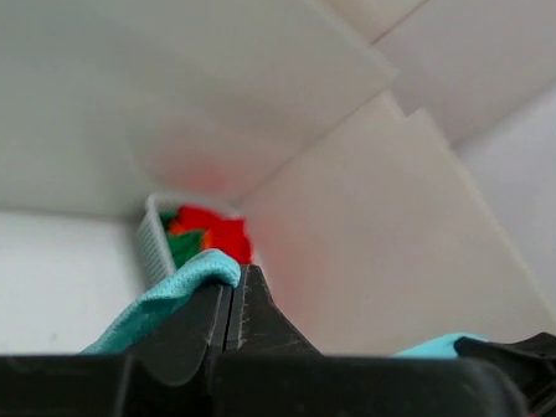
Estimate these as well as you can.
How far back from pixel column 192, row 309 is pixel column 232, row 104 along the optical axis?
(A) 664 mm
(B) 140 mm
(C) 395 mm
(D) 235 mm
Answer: (A) 664 mm
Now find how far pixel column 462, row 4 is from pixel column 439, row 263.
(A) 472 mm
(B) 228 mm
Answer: (A) 472 mm
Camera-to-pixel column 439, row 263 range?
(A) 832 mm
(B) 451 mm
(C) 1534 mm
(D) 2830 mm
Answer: (A) 832 mm
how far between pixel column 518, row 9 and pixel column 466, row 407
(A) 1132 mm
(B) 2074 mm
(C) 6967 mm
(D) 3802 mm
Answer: (A) 1132 mm
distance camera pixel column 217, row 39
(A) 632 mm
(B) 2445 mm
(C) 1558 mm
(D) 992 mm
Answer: (A) 632 mm
